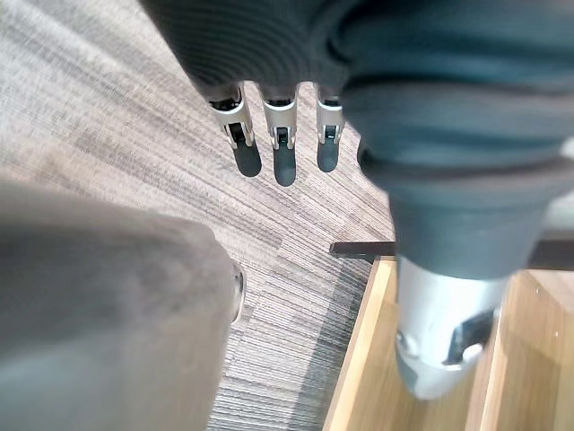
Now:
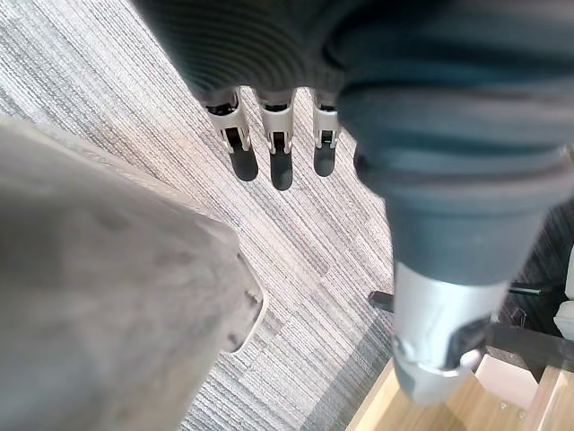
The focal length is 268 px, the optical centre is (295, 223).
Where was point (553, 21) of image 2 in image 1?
on the gripper
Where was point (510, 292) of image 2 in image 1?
hidden
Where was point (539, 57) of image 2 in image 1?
on the gripper
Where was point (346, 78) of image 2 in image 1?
on the gripper
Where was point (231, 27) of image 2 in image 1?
on the gripper
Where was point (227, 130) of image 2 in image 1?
on the gripper
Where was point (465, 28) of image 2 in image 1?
on the gripper
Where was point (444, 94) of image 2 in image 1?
on the gripper
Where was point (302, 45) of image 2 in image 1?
on the gripper
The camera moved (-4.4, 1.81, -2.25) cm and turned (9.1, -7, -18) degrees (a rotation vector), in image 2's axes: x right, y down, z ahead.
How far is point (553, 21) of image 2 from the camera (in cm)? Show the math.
Match in image 1: it moves with the camera, so can't triangulate
Depth ≈ 3.6 cm
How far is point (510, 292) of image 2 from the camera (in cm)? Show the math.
Match in image 1: hidden, so can't triangulate
Depth ≈ 62.2 cm
